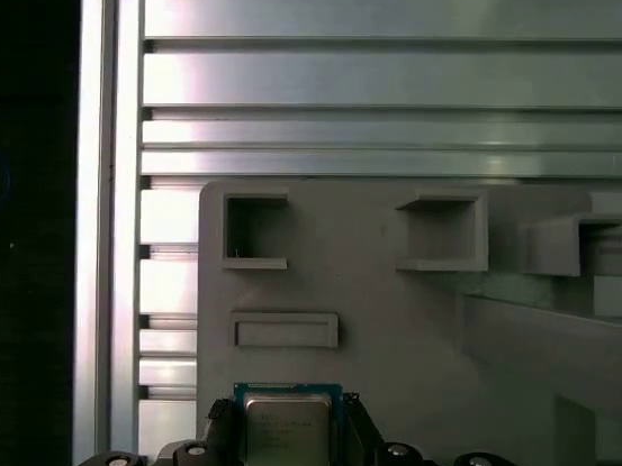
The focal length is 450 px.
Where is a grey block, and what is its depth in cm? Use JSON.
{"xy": [443, 219], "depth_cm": 24.1}
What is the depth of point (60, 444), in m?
1.102
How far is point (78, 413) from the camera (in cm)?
25.1
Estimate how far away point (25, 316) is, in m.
1.114
